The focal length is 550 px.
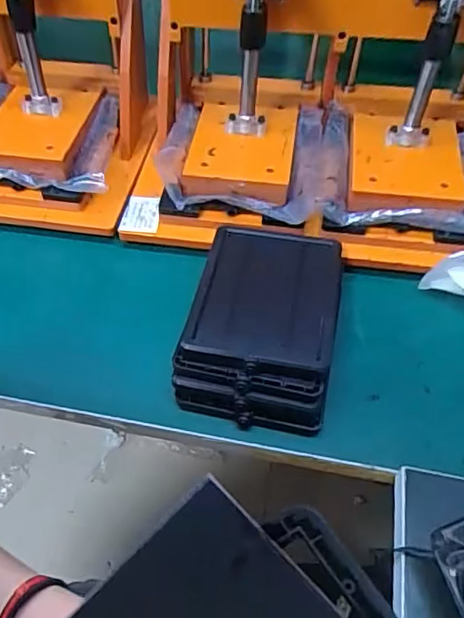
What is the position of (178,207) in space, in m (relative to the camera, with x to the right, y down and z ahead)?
(-0.055, -0.098, 0.557)

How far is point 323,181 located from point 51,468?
37.30 inches

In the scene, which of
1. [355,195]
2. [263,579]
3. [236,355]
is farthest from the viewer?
[355,195]

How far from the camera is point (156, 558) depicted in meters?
0.172

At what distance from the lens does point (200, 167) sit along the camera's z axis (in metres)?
0.559

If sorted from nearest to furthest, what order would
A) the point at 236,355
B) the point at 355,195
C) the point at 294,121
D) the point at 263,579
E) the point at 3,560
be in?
the point at 263,579 → the point at 3,560 → the point at 236,355 → the point at 355,195 → the point at 294,121

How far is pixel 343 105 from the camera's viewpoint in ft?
2.094

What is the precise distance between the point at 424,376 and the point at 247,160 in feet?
0.876

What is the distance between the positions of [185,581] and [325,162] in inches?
18.71

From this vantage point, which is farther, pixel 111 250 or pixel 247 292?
pixel 111 250

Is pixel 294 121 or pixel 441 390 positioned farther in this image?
pixel 294 121

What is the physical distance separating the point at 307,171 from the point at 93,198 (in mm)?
214

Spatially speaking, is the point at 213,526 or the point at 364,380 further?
the point at 364,380

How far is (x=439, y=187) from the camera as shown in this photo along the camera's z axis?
54.2cm

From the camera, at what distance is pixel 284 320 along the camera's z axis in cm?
46.2

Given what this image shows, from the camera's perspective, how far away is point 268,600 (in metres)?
0.166

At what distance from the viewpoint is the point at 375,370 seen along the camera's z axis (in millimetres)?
485

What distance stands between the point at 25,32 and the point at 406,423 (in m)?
0.502

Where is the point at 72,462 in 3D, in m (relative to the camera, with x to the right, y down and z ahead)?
(-0.366, 0.353, 1.197)

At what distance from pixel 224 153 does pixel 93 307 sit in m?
0.211

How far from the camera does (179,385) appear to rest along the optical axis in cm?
43.4

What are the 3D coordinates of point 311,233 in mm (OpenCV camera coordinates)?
(74, -69, 545)

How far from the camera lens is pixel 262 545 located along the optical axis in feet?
0.554
